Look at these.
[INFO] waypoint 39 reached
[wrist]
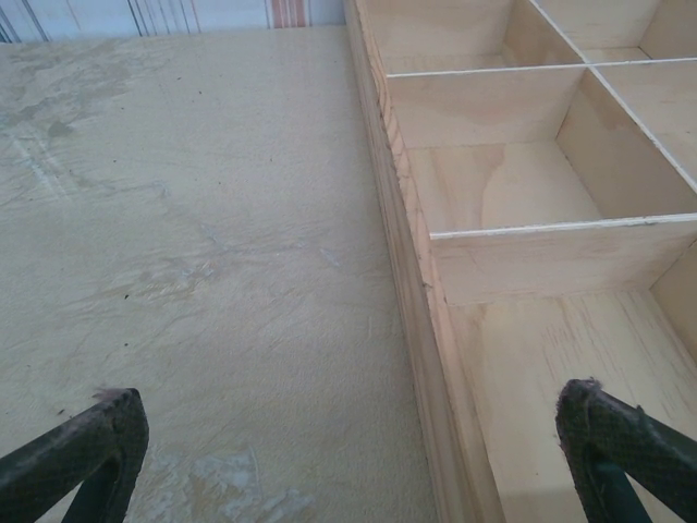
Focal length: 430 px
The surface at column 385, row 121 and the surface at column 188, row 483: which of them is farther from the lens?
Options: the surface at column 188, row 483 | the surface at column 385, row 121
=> the surface at column 385, row 121
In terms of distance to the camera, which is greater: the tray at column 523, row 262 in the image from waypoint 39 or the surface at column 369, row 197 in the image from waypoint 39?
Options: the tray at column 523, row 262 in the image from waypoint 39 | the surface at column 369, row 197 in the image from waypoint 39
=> the surface at column 369, row 197 in the image from waypoint 39
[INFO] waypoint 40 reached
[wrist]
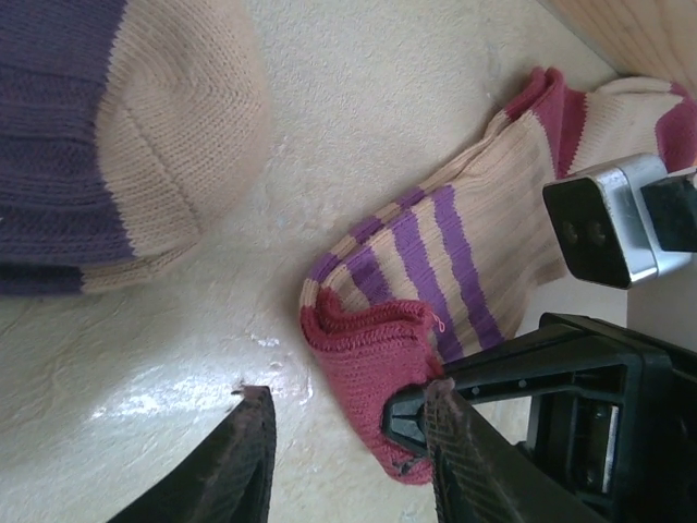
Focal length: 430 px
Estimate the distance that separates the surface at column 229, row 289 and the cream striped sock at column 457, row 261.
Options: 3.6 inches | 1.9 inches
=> 3.6 inches
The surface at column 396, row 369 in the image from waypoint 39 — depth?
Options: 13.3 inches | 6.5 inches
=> 6.5 inches
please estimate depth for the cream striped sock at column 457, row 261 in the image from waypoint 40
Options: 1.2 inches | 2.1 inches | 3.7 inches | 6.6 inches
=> 6.6 inches
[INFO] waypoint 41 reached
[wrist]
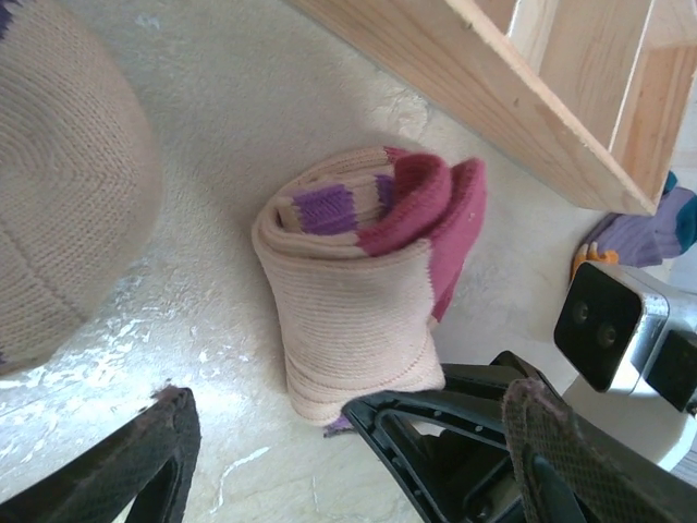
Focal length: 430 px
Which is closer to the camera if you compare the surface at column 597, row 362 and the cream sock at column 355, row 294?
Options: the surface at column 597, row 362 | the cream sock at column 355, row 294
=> the cream sock at column 355, row 294
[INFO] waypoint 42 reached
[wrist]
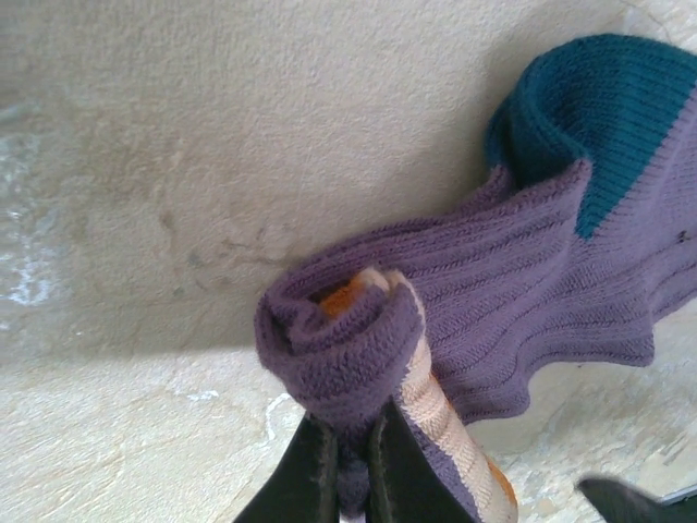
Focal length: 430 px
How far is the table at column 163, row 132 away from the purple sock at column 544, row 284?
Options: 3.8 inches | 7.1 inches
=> 3.8 inches
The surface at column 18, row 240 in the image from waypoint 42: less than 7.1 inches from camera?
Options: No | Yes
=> Yes
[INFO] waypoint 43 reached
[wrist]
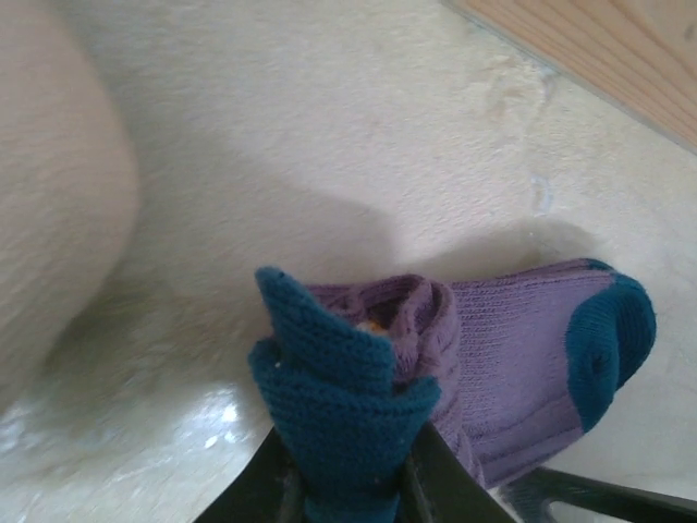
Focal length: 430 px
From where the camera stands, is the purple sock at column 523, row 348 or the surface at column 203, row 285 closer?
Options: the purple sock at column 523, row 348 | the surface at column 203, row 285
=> the surface at column 203, row 285
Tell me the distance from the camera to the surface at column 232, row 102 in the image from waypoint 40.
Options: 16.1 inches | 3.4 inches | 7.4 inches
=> 3.4 inches
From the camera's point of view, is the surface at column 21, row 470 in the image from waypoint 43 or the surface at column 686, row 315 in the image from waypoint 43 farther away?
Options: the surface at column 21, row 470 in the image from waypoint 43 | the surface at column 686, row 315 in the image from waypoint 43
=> the surface at column 686, row 315 in the image from waypoint 43
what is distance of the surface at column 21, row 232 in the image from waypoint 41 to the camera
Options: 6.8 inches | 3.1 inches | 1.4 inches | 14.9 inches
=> 3.1 inches
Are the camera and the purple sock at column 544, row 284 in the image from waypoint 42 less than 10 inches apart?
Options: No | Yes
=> Yes
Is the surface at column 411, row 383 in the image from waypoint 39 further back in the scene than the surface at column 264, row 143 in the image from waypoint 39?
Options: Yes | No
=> No
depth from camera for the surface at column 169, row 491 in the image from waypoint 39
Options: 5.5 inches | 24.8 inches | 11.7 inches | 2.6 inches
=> 5.5 inches
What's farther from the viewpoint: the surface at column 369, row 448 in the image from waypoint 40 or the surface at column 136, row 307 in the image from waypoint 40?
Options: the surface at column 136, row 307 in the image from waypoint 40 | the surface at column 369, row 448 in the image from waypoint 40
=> the surface at column 369, row 448 in the image from waypoint 40
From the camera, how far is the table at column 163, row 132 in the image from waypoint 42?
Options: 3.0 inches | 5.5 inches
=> 3.0 inches
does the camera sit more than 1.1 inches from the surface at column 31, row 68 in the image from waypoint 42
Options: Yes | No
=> Yes
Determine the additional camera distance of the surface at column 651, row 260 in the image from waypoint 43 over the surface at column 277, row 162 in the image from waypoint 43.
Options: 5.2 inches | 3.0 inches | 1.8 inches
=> 3.0 inches
